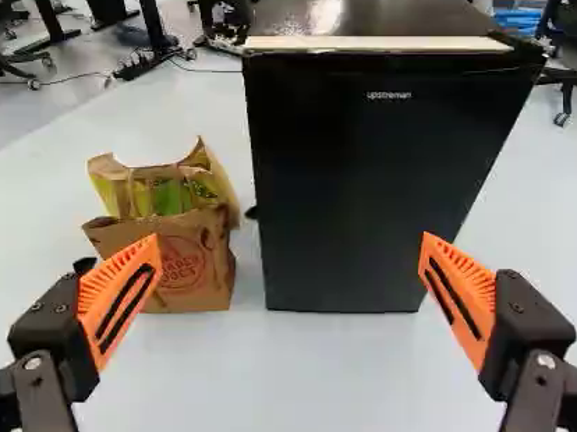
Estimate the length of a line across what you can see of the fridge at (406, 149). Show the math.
True size ≈ 44.4 cm
Edges: (251, 149), (501, 149)
Apparent size = 501 - 251 = 250 px
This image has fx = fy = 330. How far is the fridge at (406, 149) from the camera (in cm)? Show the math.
Depth = focal length * true size / apparent size = 330 * 44.4 / 250 = 58.6 cm
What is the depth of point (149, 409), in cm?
80.0
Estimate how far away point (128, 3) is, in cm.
347.6
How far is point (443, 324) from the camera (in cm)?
95.2
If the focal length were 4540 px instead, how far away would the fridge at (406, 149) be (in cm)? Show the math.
Depth = focal length * true size / apparent size = 4540 * 44.4 / 250 = 806.3 cm
